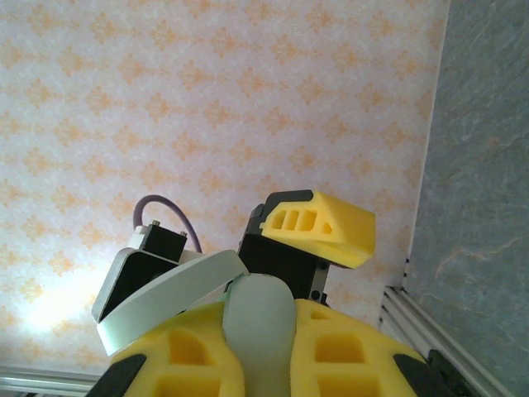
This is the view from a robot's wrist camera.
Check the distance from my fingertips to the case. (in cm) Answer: 2 cm.
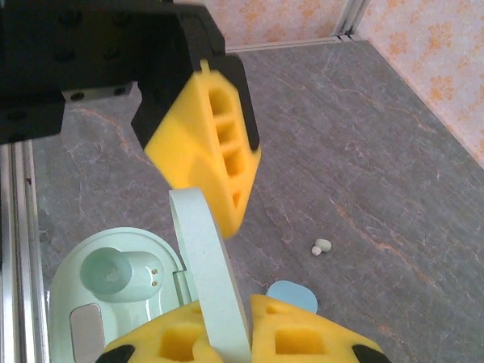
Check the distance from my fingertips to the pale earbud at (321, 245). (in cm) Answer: 34 cm.
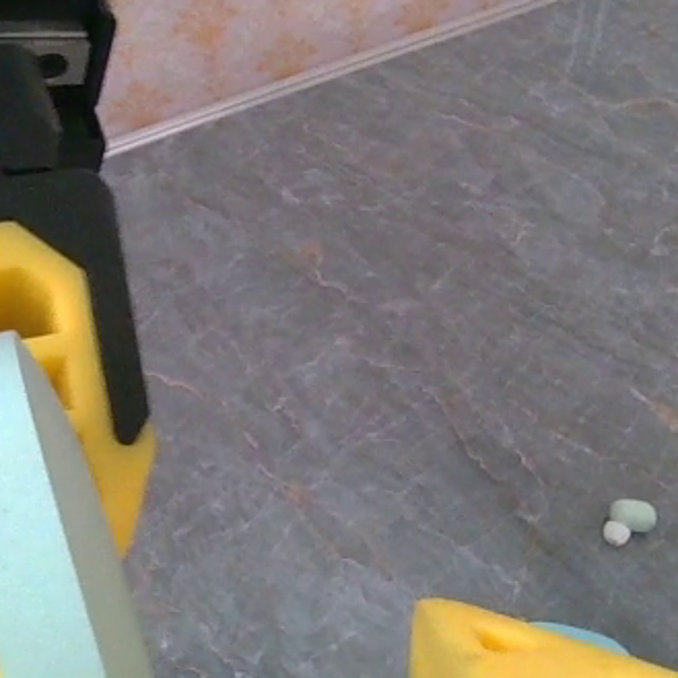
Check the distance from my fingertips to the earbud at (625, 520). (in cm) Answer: 36 cm.
